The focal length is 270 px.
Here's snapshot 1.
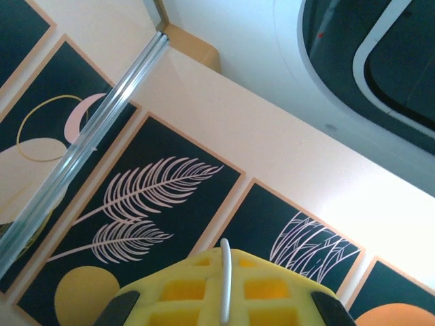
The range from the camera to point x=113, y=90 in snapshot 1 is 74 centimeters.
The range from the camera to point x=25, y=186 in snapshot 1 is 66 centimeters.
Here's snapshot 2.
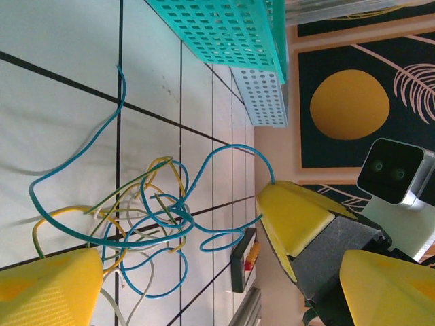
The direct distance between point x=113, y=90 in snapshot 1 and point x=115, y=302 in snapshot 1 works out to 77 centimeters.
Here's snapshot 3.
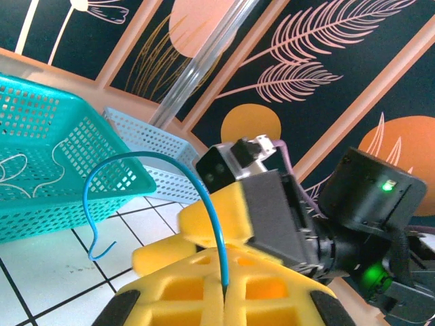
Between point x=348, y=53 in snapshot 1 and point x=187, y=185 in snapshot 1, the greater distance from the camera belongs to point x=348, y=53 in snapshot 1.
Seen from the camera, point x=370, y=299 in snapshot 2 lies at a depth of 8 centimeters.
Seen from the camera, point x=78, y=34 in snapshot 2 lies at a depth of 17 centimeters.
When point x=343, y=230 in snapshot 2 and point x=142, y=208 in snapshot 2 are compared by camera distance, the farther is point x=142, y=208 in snapshot 2.
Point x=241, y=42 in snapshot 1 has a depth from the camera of 266 centimeters.
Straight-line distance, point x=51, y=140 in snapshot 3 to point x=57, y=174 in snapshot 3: 8 centimeters.
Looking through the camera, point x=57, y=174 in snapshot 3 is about 45 centimeters away.
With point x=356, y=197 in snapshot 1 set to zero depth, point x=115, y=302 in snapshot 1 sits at -61 centimeters.
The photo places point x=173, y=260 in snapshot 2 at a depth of 27 centimeters.
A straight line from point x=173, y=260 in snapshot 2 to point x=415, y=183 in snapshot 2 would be 22 centimeters long.
